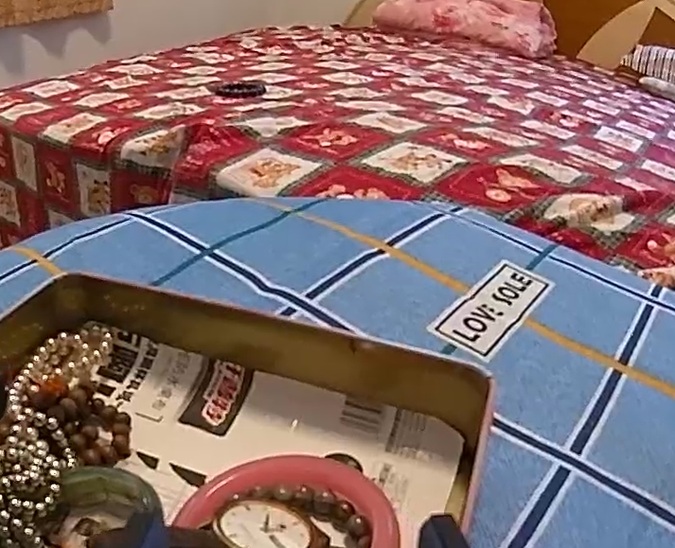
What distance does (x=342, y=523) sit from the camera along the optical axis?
18.5 cm

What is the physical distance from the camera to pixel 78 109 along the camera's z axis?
0.799 metres

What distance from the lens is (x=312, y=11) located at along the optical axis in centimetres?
260.3

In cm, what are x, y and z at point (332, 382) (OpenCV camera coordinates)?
(-0.2, 4.5, 23.5)

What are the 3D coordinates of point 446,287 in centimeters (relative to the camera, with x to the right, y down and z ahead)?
(6.2, 0.7, 32.9)

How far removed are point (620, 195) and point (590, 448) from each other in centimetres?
33.4

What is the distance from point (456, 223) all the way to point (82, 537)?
0.307 meters

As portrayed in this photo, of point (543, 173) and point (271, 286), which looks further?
point (543, 173)

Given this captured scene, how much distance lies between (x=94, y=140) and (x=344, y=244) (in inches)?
17.78

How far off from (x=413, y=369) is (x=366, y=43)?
1.642 meters

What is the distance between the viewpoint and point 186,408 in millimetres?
238

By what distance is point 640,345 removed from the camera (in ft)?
0.960

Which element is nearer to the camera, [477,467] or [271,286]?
[477,467]

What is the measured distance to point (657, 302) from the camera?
330mm

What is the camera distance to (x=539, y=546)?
18.5 centimetres

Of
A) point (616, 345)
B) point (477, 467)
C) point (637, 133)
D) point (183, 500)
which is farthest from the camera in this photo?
point (637, 133)

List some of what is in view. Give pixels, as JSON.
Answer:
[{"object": "tin tray", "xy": [480, 435]}]

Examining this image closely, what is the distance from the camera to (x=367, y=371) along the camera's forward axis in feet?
0.738
